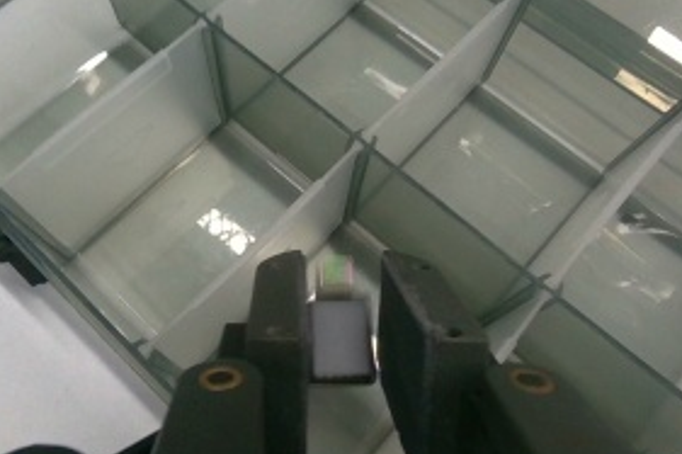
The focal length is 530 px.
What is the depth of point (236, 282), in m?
0.100
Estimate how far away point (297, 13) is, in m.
0.149
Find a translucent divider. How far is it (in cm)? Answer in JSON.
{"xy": [236, 290], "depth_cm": 9.8}
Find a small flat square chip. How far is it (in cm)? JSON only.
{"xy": [341, 341], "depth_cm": 9.8}
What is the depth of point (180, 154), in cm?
15.4
